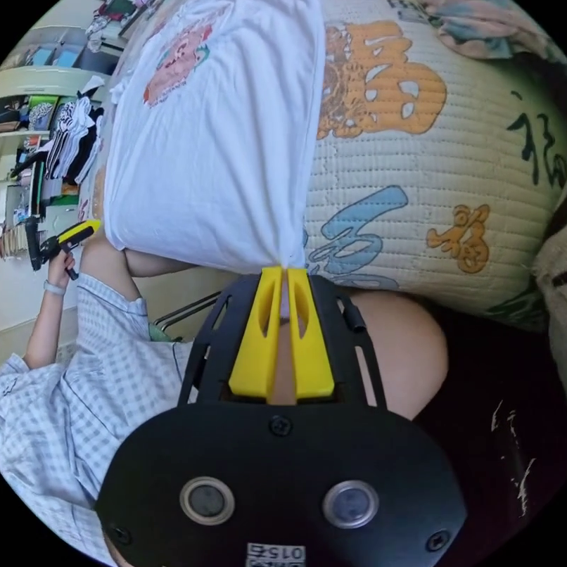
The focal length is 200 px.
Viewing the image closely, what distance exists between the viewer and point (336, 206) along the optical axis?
0.14 meters

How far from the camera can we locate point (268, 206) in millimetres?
157

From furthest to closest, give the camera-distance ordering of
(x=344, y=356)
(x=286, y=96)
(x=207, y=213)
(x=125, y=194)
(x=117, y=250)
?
(x=117, y=250), (x=125, y=194), (x=207, y=213), (x=286, y=96), (x=344, y=356)

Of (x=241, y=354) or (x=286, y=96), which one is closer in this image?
(x=241, y=354)

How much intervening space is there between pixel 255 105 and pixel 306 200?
0.11 metres

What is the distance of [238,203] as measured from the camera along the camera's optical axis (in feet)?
0.57

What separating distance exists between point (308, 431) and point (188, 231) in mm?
241

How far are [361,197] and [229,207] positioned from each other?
121mm

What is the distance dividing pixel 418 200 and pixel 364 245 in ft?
0.17

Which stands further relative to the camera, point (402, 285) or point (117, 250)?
point (117, 250)

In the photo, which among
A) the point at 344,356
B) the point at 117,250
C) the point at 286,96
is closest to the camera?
the point at 344,356

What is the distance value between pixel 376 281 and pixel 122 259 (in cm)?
54.2

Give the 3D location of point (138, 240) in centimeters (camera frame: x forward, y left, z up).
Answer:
(30.5, 26.9, 7.6)

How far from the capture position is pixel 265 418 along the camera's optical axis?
47 mm

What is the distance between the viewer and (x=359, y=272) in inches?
6.19

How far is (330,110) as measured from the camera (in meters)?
0.12

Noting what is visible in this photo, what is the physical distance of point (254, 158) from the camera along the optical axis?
0.15 m

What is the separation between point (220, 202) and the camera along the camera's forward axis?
0.596ft

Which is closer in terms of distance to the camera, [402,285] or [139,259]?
[402,285]

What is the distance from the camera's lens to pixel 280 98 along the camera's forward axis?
0.13 m

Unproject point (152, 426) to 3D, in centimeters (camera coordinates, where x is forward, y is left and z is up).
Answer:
(4.1, 3.8, -4.2)

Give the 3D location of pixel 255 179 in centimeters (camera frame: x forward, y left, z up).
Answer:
(15.7, 2.5, 9.0)

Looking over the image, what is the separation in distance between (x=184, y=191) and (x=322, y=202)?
0.16m
